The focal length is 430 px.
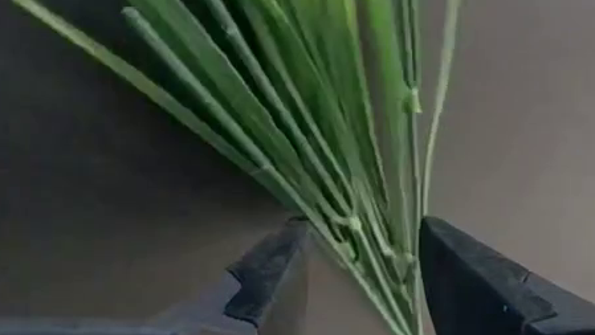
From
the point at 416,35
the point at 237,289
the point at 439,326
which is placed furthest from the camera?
the point at 416,35

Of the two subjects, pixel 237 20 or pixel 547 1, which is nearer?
pixel 237 20

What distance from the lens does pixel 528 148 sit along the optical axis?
0.141 metres

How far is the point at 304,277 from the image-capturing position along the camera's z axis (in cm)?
9.2

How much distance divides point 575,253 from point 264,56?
0.160 meters

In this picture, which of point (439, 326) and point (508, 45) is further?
point (508, 45)

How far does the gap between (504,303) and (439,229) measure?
0.031 m

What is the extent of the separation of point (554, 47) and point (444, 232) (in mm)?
80

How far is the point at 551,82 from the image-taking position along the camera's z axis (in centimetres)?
13.3

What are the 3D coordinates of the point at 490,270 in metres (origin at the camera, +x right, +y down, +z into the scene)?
(0.034, 0.018, 0.073)

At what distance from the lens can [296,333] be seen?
0.084 metres

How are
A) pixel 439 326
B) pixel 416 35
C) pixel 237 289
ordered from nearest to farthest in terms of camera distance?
pixel 237 289 < pixel 439 326 < pixel 416 35

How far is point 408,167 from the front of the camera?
0.402ft

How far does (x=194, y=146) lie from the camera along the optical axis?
103 mm

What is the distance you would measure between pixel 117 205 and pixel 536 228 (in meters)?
0.146

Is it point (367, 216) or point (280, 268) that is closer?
point (280, 268)

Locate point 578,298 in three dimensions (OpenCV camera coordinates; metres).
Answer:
(0.044, 0.020, 0.063)

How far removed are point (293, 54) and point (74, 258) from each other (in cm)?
7.0

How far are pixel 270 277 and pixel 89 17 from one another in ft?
0.203

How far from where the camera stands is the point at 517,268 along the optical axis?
0.074 meters

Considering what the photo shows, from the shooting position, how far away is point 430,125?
12.2cm

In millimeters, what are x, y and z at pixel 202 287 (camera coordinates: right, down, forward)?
(-25, 32, 117)

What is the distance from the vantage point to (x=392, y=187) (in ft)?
0.399
